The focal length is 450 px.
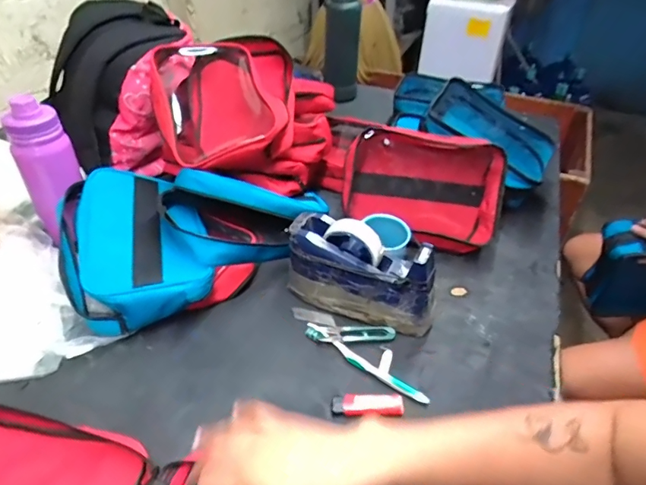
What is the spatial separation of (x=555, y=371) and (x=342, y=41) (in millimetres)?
916

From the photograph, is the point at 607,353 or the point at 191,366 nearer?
the point at 191,366

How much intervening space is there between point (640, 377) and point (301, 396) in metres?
0.674

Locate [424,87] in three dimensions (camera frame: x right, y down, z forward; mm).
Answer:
(250, -383, 1121)

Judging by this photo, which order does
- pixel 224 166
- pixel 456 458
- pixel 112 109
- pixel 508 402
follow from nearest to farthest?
pixel 456 458, pixel 508 402, pixel 224 166, pixel 112 109

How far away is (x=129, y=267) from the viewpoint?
57.9cm

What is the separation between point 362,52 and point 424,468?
6.226 feet

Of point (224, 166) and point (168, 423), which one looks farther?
point (224, 166)

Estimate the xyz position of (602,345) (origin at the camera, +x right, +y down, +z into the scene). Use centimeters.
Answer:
(54.6, 20.1, 89.0)

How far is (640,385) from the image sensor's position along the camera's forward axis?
2.701ft

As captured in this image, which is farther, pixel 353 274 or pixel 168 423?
pixel 353 274

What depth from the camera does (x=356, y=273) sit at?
589mm

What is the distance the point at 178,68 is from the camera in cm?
77.5

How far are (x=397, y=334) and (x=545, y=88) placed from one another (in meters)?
2.344

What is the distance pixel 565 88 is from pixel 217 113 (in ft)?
7.816

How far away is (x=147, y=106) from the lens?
0.775 meters

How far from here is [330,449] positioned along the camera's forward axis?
343 mm

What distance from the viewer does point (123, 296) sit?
21.91 inches

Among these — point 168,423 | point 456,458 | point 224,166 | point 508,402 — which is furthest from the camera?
point 224,166

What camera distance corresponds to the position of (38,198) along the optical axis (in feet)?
2.230

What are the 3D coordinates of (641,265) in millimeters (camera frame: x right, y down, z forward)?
(606, 44, 867)

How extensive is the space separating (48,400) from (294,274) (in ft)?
1.095

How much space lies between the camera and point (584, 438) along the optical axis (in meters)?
0.332
